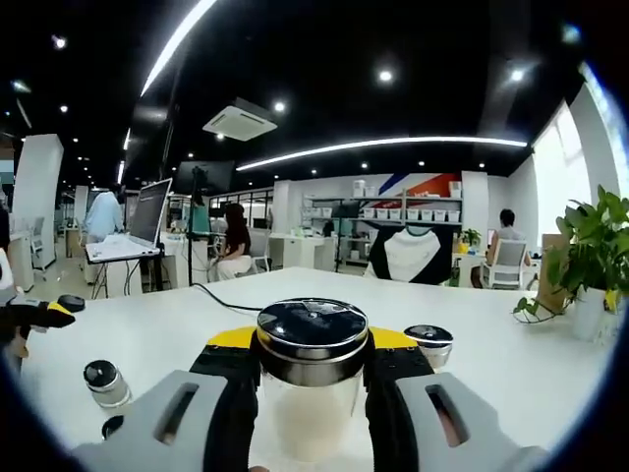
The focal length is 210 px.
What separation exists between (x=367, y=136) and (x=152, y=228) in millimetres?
4058

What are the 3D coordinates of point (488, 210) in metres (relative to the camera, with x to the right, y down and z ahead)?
(3.956, -0.556, 3.389)

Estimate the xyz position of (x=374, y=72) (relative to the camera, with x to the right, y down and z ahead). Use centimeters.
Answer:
(77.6, -203.7, 190.8)

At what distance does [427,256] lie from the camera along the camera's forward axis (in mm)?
864

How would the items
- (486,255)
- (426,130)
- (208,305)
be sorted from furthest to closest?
(426,130), (486,255), (208,305)

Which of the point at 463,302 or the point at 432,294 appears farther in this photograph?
the point at 432,294

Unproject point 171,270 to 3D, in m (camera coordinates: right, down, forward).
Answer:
(-1.414, 0.353, 1.714)

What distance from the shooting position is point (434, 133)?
3.109 meters

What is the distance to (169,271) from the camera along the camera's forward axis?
5.666 ft

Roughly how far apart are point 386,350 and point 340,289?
676 millimetres

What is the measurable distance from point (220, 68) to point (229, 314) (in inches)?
110.19

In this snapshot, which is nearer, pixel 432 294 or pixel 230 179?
pixel 432 294

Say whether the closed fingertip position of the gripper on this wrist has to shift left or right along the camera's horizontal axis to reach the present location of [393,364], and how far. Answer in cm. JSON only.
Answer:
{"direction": "right", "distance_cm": 2.1}

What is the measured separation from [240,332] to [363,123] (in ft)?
12.733

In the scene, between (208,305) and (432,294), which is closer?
(208,305)

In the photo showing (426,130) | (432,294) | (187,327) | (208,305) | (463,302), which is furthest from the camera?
(426,130)

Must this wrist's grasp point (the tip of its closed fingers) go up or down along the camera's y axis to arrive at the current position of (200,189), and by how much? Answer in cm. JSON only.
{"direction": "up", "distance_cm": 49.8}

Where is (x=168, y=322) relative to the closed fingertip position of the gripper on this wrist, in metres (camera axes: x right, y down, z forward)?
(-0.326, 0.134, 0.217)

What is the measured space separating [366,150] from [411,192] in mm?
1516

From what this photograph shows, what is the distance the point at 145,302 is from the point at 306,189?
5.576m

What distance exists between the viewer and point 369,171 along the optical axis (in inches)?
209.79

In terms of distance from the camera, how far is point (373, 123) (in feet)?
10.486

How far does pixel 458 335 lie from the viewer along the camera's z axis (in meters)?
0.334

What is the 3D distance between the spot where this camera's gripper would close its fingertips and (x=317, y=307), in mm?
25

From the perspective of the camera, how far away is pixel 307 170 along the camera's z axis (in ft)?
18.406

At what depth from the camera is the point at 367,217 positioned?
5.092 meters

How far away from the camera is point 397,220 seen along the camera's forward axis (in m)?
4.598
